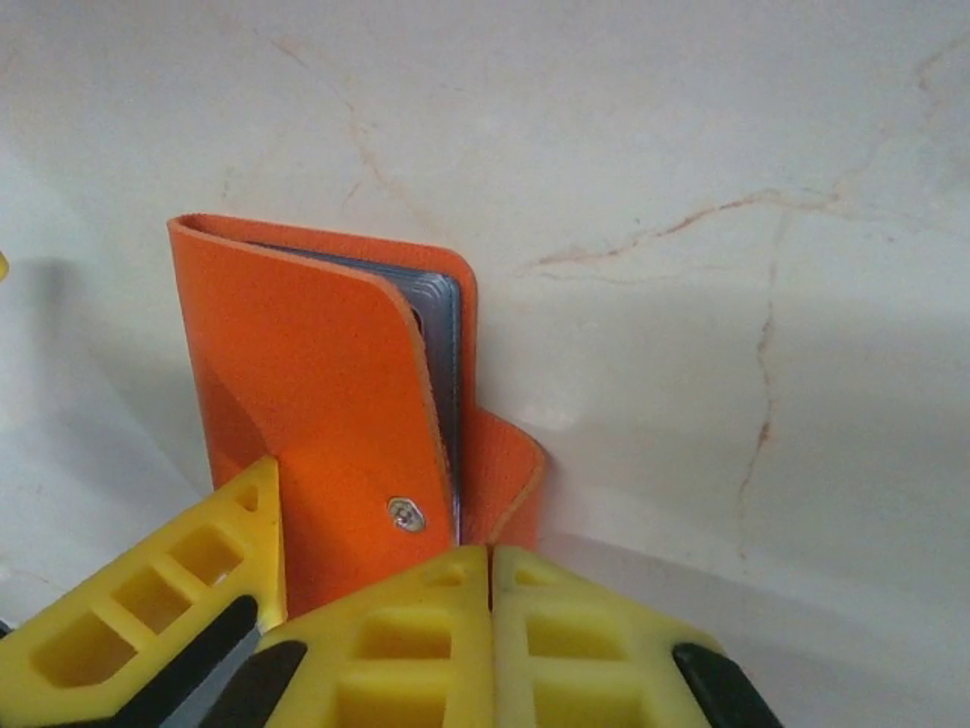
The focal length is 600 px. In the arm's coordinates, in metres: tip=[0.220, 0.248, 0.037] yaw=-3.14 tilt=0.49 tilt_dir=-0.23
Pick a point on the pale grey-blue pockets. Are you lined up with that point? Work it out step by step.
Pale grey-blue pockets: pixel (441, 335)
Going straight down, the gripper lands at: (534, 519)
Gap right in the image ≈ -0.020 m
Gap up in the image ≈ 0.032 m
Image right, in the arm's axes = (cos(yaw), sin(yaw)) = (cos(-3.14), sin(-3.14)) = (-1.000, -0.002)
Image up, in the arm's axes = (-sin(yaw), cos(yaw)) = (0.002, -1.000)
Move = gap right × image right + gap up × image up = -0.020 × (-1.000, -0.002) + 0.032 × (0.002, -1.000) = (0.020, -0.032) m
Goal = tip + move = (0.220, 0.248) + (0.020, -0.032) = (0.240, 0.216) m
Distance to move = √(0.020² + (-0.032)²) = 0.038 m
Lined up (within 0.02 m)? 0.038 ≥ 0.02, so no
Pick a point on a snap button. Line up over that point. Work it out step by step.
Snap button: pixel (403, 513)
Going straight down, the gripper lands at: (534, 519)
Gap right in the image ≈ -0.024 m
Gap up in the image ≈ -0.002 m
Image right, in the arm's axes = (cos(yaw), sin(yaw)) = (cos(-3.14), sin(-3.14)) = (-1.000, -0.002)
Image up, in the arm's axes = (-sin(yaw), cos(yaw)) = (0.002, -1.000)
Move = gap right × image right + gap up × image up = -0.024 × (-1.000, -0.002) + (-0.002) × (0.002, -1.000) = (0.024, 0.002) m
Goal = tip + move = (0.220, 0.248) + (0.024, 0.002) = (0.244, 0.250) m
Distance to move = √(0.024² + 0.002²) = 0.024 m
Lined up before moving (within 0.02 m)? 0.024 ≥ 0.02, so no
